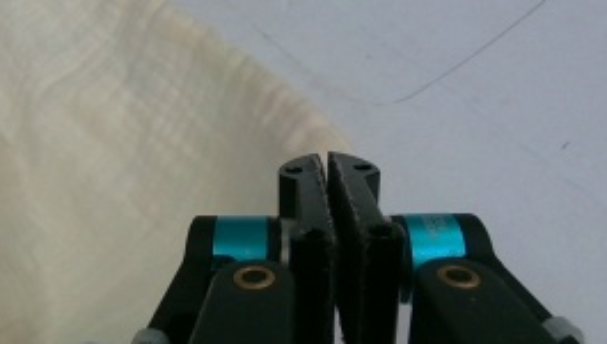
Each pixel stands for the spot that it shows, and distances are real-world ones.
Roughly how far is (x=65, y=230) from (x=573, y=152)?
189mm

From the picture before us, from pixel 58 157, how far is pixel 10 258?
0.139ft

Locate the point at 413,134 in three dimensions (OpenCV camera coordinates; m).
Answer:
(0.043, -0.015, 0.200)

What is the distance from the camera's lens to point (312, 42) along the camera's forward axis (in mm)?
228

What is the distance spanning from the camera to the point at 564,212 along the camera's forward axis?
0.593ft

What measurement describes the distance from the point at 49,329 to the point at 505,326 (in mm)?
140

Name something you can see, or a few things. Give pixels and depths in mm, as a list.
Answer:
- cloth (17, 134): 189 mm

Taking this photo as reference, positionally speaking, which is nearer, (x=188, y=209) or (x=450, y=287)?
(x=450, y=287)

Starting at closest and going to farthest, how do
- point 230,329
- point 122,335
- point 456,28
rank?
point 230,329 → point 122,335 → point 456,28

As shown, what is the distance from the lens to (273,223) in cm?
8.9

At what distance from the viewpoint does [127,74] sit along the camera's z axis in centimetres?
19.7

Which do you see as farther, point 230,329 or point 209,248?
point 209,248

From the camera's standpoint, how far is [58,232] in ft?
0.553

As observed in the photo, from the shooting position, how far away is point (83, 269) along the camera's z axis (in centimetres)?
16.0

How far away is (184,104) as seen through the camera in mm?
182

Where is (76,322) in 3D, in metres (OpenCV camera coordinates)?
(-0.071, 0.047, 0.149)

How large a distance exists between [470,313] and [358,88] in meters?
0.157

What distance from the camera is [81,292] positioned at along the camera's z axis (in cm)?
15.6
